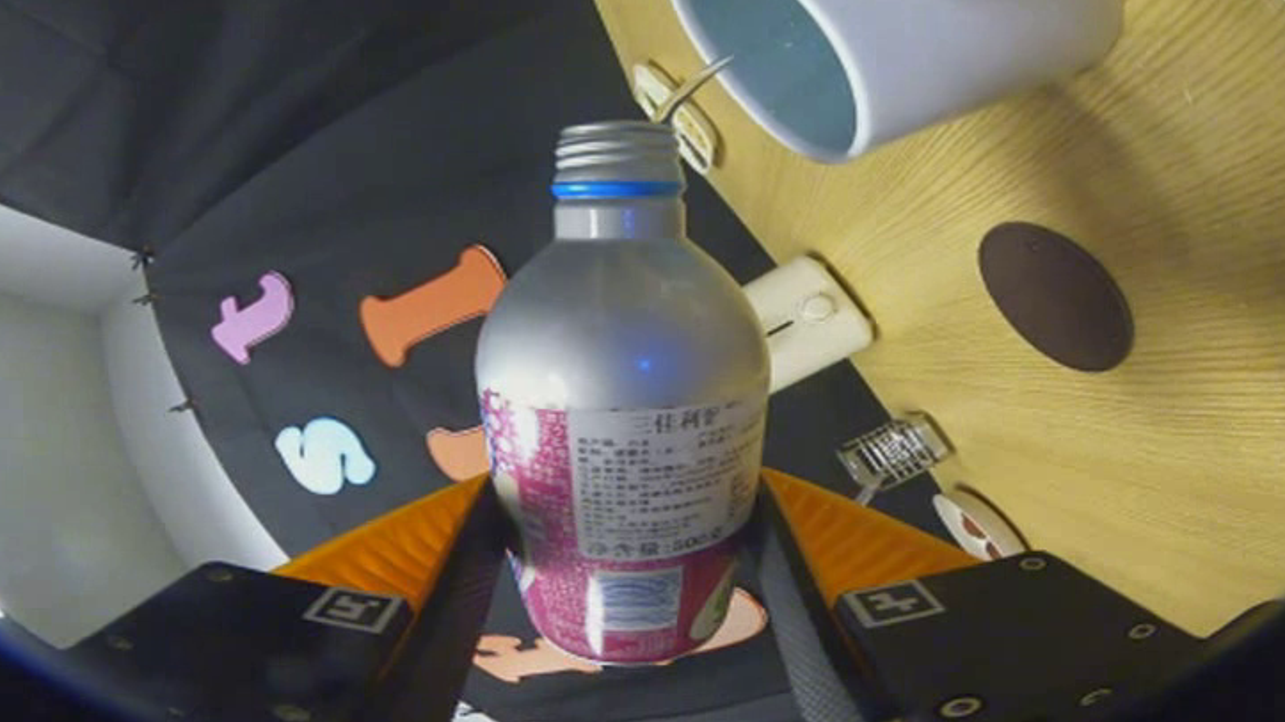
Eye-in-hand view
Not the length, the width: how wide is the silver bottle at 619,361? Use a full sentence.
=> The breadth of the silver bottle at 619,361 is about 5.6 centimetres.
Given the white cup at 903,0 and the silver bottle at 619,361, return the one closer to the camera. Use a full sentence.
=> Comparing the white cup at 903,0 and the silver bottle at 619,361, the smaller distance from the camera belongs to the white cup.
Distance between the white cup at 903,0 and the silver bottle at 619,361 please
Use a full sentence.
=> In the real scene, the white cup at 903,0 and the silver bottle at 619,361 are separated by 8.3 centimetres, point to point.
